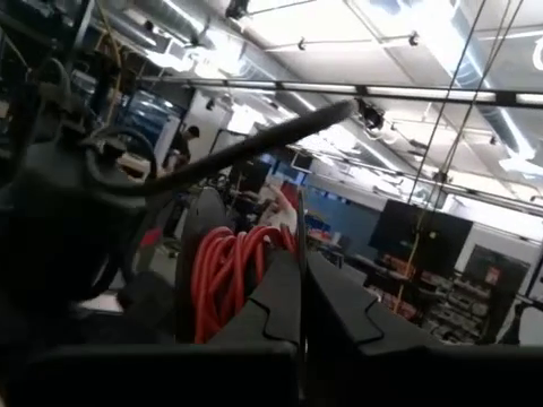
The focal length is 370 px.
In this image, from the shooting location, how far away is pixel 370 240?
2.935m

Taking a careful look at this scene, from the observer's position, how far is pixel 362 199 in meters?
5.249

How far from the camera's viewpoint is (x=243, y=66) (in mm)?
4650

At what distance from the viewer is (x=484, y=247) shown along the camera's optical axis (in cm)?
488.8

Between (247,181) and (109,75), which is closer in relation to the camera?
(109,75)

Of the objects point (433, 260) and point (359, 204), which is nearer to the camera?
point (433, 260)

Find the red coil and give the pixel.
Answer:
(283,243)

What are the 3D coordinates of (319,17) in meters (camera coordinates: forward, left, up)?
(3.603, -0.468, 1.825)

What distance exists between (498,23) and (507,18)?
0.210ft

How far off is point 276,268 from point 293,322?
25 millimetres

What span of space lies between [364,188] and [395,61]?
1.951 metres

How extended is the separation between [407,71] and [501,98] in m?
1.478

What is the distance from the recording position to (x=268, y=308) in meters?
0.069

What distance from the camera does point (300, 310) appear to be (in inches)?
2.78

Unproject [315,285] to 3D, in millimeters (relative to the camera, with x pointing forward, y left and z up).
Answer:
(83, -10, -18)

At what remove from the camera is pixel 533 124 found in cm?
369.7

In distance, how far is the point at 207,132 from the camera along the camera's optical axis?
526.3 cm
